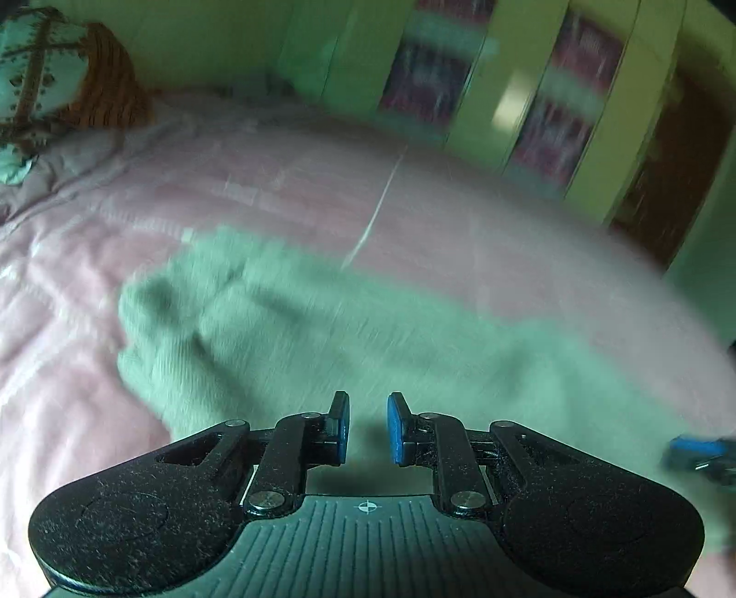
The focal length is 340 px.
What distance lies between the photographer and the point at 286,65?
4.757 feet

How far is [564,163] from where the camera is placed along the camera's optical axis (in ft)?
5.17

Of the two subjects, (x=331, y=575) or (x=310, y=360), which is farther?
(x=310, y=360)

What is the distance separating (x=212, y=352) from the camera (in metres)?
0.17

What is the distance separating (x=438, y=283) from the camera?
0.36 meters

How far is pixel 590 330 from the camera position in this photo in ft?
1.29

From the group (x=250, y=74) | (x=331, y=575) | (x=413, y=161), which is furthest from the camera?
(x=250, y=74)

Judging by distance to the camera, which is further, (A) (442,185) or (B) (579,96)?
(B) (579,96)

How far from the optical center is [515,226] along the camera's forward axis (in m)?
0.61

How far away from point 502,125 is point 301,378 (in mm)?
1869

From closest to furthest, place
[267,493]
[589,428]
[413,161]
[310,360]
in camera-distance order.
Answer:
1. [267,493]
2. [310,360]
3. [589,428]
4. [413,161]

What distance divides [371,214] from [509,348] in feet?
0.87

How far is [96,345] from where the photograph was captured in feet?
0.57

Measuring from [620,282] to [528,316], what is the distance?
0.45m

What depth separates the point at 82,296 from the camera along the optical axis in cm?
20.0

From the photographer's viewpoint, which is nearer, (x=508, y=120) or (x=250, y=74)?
(x=250, y=74)

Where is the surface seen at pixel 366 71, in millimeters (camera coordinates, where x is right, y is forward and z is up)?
(0, 1452, 1279)

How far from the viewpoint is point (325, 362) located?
0.20 m

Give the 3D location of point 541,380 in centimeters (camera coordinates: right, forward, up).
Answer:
(14.4, 25.7, -4.9)

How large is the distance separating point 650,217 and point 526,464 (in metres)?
3.05

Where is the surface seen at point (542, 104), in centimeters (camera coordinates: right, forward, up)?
(93.4, 140.1, 115.0)

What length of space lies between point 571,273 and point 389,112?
58.08 inches
